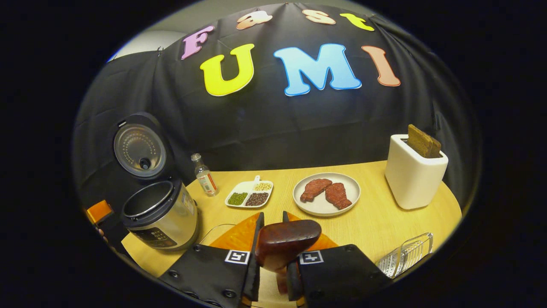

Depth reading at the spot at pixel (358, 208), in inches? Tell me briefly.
The depth is 11.9 inches.
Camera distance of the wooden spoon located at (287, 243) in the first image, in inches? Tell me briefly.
Estimated at 2.0 inches.
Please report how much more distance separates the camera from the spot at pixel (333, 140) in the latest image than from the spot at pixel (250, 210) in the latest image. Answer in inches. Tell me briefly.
by 6.7 inches
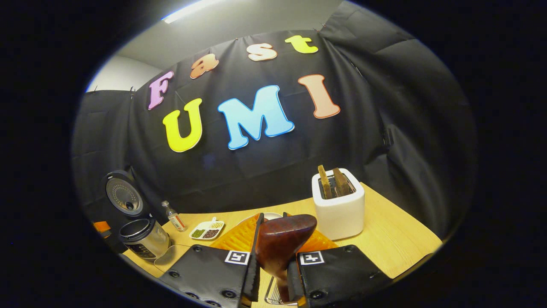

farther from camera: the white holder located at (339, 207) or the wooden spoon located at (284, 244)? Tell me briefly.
I'd go with the white holder.
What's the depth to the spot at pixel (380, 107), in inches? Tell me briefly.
About 21.6 inches from the camera.
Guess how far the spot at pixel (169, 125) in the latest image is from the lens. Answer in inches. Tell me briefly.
It's about 25.7 inches away.
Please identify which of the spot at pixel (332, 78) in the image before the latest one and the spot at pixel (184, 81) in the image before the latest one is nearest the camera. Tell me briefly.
The spot at pixel (332, 78) in the image before the latest one sits closer.
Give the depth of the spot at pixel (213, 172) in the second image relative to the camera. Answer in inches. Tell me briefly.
The camera is 26.9 inches from the spot at pixel (213, 172) in the second image.
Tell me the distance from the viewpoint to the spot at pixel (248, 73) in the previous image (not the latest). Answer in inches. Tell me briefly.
That's 20.1 inches.
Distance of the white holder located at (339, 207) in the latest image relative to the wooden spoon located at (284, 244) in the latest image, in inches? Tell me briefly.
Estimated: 9.8 inches.
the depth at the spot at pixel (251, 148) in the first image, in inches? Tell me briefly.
Approximately 26.3 inches.
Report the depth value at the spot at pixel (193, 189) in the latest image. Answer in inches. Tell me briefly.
I'd estimate 27.4 inches.
